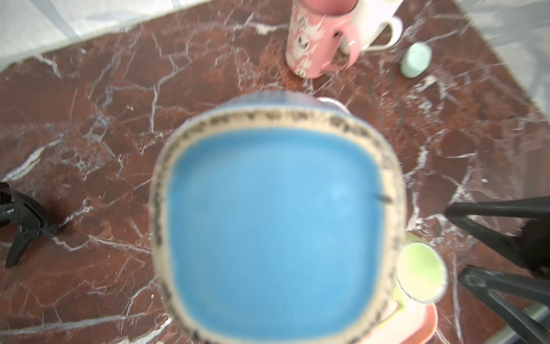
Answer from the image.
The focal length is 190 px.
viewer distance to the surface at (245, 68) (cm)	36.0
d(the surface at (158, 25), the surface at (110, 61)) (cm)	10.7
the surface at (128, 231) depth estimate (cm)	28.7
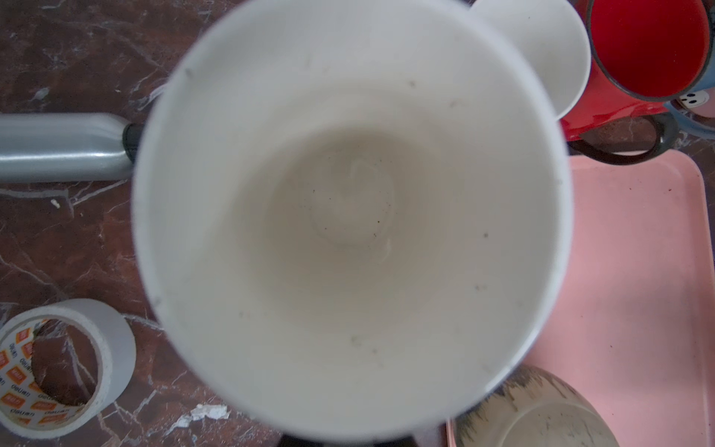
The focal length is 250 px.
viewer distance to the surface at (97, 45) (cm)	22.4
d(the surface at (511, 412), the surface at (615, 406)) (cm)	16.9
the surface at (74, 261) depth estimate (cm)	21.7
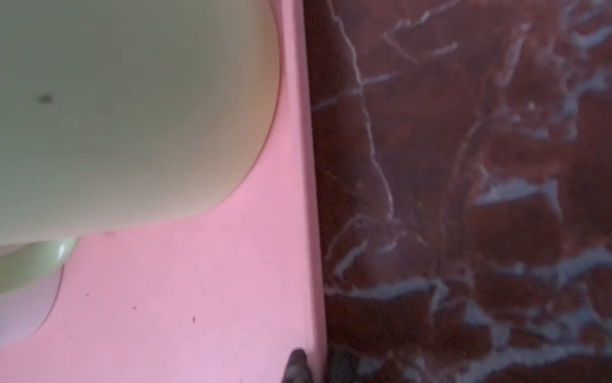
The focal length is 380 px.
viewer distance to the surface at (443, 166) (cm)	8.7
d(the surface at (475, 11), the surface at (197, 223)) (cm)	9.1
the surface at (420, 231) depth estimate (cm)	9.0
